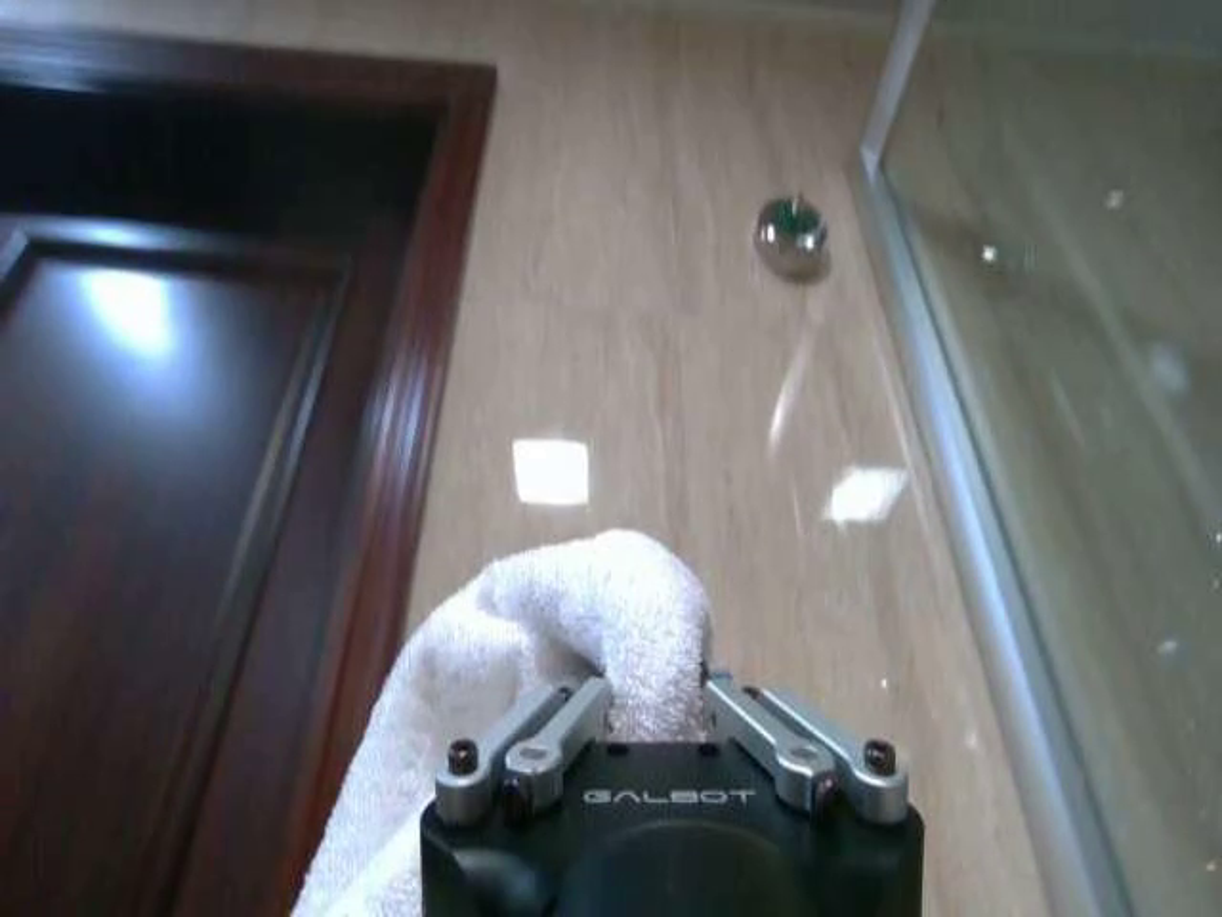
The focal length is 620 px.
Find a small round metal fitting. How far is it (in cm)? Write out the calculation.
Pixel: (789, 230)
Endpoints: (755, 238), (827, 238)
Apparent span = 827 − 755 = 72 px
Physical span ≈ 9.0 cm
Depth = focal length × physical span ÷ apparent span = 620 × 9.0 ÷ 72 = 77.5 cm
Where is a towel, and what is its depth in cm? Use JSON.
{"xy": [592, 633], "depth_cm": 19.3}
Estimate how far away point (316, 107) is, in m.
0.829
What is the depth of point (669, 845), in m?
0.110
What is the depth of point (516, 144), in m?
0.835
